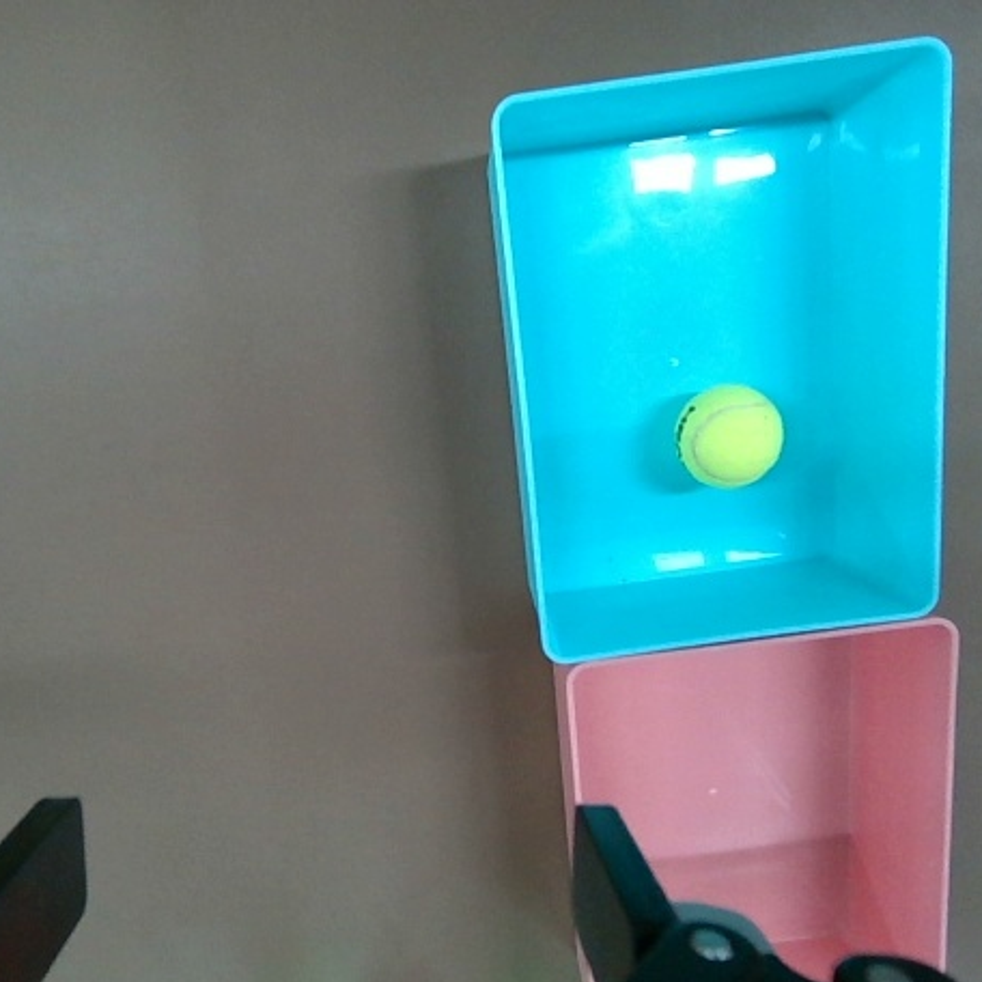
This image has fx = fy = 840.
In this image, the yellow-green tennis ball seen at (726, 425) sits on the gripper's right.
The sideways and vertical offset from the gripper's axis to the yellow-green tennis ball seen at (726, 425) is 22.3cm to the right and 7.7cm up.
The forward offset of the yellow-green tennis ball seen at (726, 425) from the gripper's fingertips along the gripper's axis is 36.3cm.
